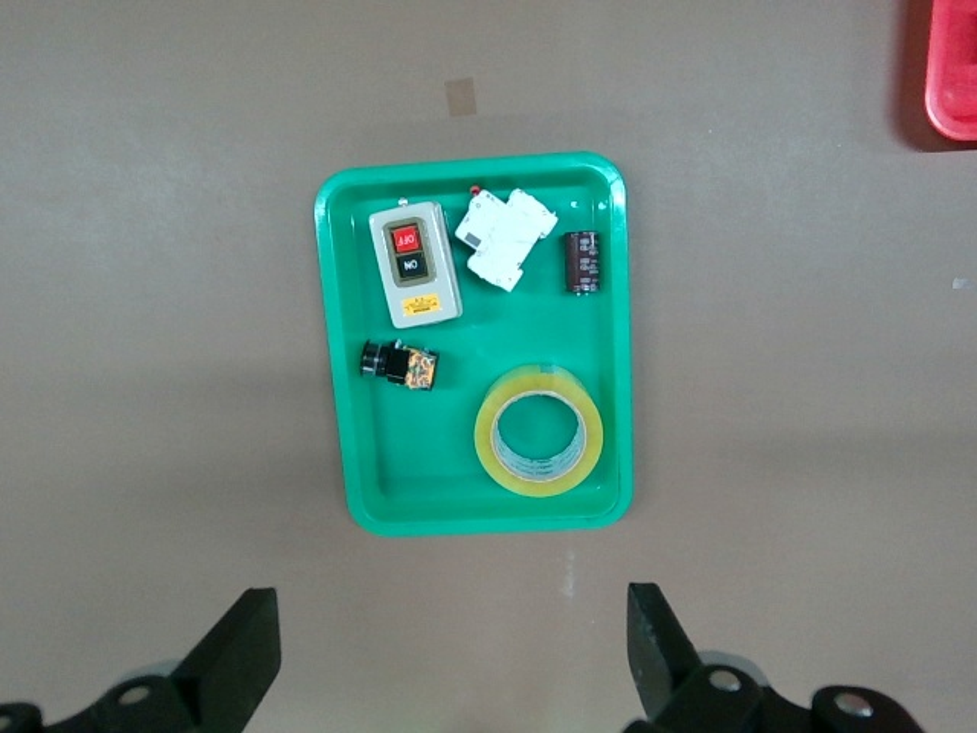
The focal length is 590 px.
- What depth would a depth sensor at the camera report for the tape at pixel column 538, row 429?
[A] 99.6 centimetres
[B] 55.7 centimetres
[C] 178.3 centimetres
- B
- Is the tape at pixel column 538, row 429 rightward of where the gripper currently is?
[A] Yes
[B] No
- A
